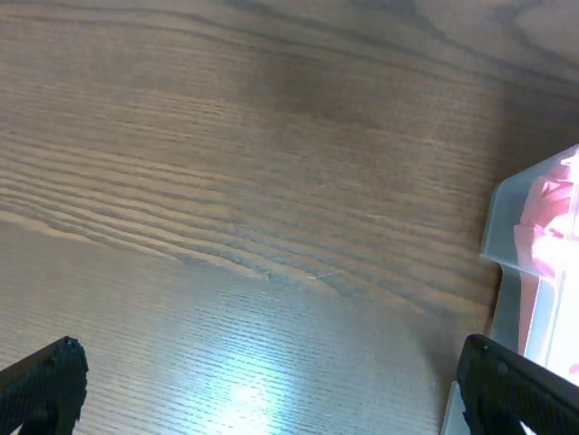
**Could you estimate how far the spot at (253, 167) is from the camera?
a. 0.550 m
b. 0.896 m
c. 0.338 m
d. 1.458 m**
c

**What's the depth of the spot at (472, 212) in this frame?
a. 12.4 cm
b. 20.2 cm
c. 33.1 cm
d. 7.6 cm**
c

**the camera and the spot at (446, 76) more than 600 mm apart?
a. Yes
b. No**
b

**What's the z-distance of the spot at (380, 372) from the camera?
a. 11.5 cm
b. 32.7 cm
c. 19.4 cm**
b

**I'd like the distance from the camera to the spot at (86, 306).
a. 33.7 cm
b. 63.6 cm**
a

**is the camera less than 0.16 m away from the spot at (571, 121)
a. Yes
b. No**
b

